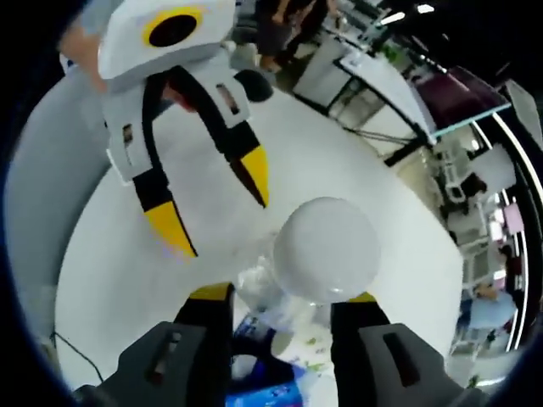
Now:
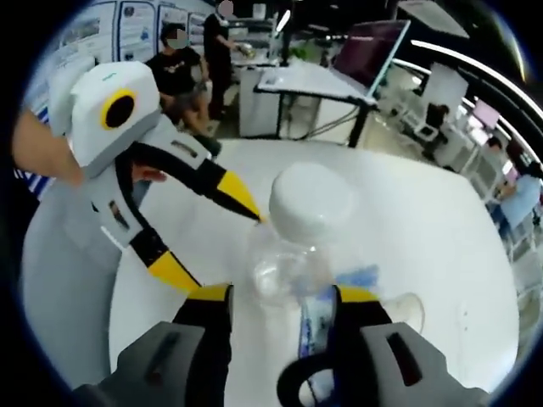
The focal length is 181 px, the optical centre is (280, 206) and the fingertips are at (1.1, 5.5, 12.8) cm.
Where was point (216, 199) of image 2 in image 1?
[234, 166]
